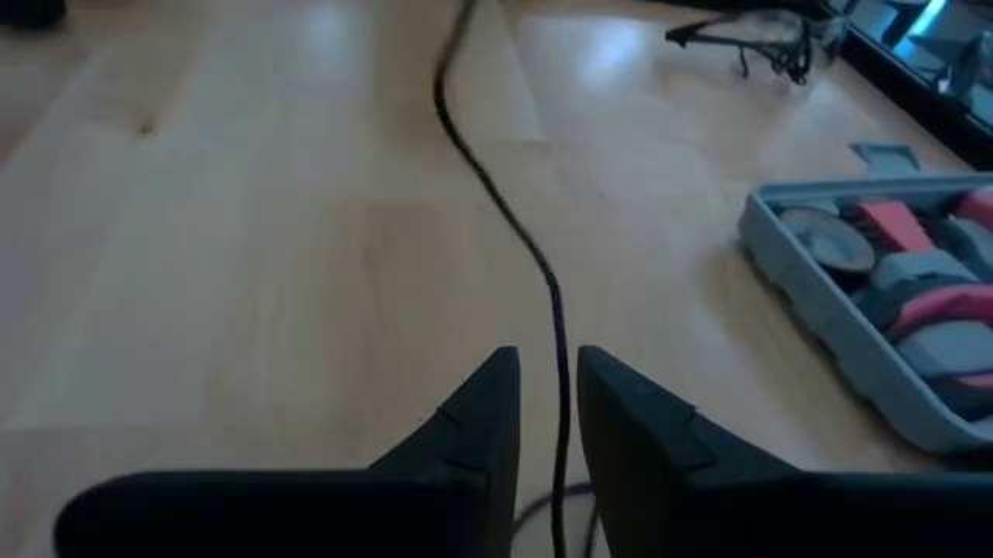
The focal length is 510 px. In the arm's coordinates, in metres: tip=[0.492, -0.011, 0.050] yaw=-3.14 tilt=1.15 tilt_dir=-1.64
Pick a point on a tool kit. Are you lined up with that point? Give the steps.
Tool kit: at (871, 245)
Spot straight below the gripper: (506, 464)
Gap right in the picture ≈ 0.163 m
Gap up in the picture ≈ 0.107 m
Picture right, in the arm's axes = (cos(yaw), sin(yaw)) = (cos(-3.14), sin(-3.14)) = (-1.000, -0.002)
Picture up, in the arm's axes = (-sin(yaw), cos(yaw)) = (0.002, -1.000)
Move = gap right * picture right + gap up * picture up = 0.163 * (-1.000, -0.002) + 0.107 * (0.002, -1.000) = (-0.163, -0.107) m
New position = tip + move = (0.492, -0.011) + (-0.163, -0.107) = (0.329, -0.118) m
Length of the move = sqrt((-0.163)^2 + (-0.107)^2) = 0.195 m
Lined up (within 0.02 m)? 0.195 >= 0.02, so no
